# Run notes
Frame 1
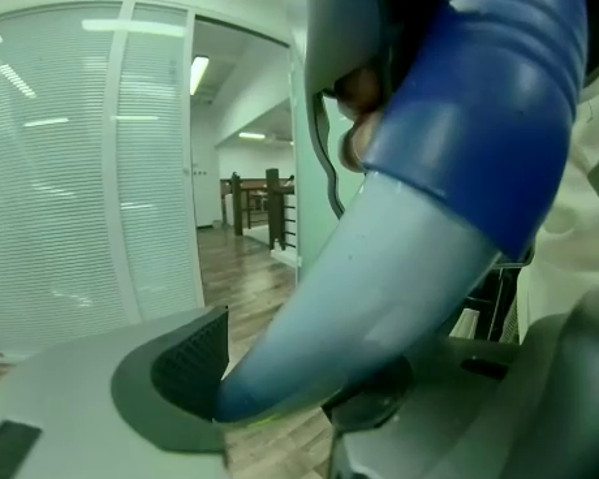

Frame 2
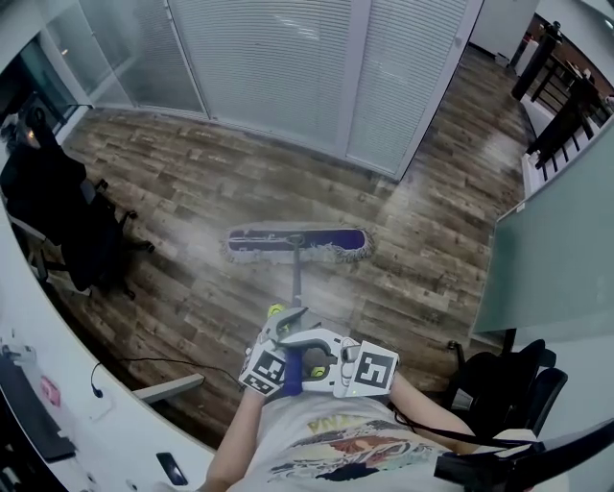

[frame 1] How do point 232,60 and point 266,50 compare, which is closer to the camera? Point 266,50
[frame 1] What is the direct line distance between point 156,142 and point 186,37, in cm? Around 81 centimeters
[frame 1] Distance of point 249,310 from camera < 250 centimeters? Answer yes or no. Yes
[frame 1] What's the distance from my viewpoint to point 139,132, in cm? Around 78 centimeters
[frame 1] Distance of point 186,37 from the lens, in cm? Around 75 centimeters
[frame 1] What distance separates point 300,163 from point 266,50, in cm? Around 226 centimeters
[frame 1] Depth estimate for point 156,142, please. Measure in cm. Around 86 centimeters
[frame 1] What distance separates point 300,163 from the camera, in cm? Around 160 centimeters
